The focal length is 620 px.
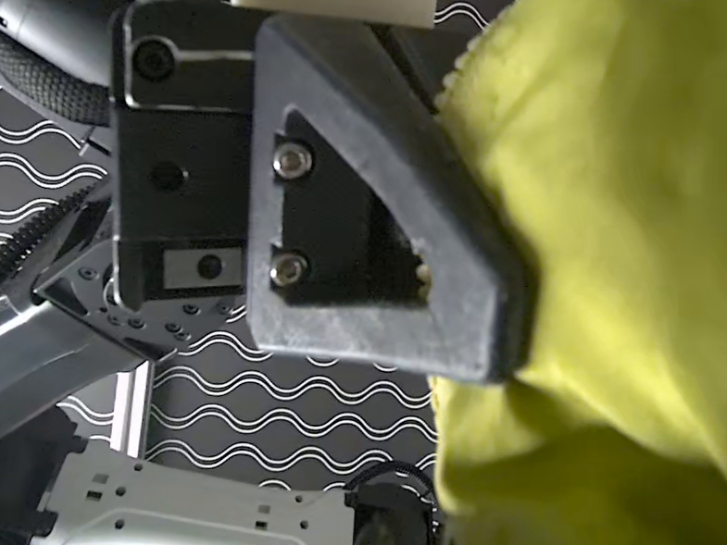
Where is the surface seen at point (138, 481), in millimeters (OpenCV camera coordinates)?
(-138, 123, 445)

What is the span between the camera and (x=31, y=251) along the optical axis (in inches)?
12.13

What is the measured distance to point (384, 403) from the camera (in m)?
0.809

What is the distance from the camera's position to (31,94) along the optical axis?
0.222 m

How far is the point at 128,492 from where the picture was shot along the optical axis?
1.442 feet

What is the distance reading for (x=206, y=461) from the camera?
811mm

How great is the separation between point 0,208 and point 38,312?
542 mm

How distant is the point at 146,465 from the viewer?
1.483ft

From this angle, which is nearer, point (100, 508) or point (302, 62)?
point (302, 62)

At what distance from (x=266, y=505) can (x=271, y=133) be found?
394 millimetres

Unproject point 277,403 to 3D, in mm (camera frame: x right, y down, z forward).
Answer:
(-96, 145, 805)

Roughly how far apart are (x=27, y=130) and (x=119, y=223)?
0.688m

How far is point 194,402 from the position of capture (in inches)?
31.52

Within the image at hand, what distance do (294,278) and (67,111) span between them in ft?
0.466

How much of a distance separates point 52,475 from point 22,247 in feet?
0.561

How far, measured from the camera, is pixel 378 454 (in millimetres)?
817

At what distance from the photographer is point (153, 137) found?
138mm

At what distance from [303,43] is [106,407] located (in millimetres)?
759

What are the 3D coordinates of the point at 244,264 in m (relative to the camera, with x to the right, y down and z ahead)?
(-0.026, -0.003, 0.151)
